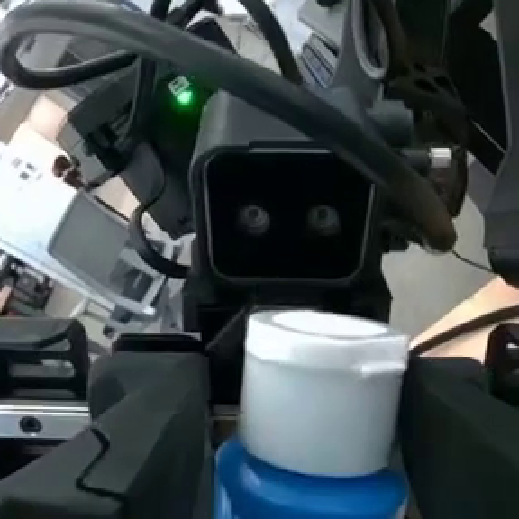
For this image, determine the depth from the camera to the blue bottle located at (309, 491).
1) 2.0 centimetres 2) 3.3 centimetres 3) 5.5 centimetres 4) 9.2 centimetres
4) 9.2 centimetres

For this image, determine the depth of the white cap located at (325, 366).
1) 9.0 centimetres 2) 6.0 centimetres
1) 9.0 centimetres

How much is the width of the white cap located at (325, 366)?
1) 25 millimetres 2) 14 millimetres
1) 25 millimetres

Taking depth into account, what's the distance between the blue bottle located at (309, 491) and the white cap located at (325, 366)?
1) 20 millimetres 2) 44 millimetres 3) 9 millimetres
1) 20 millimetres

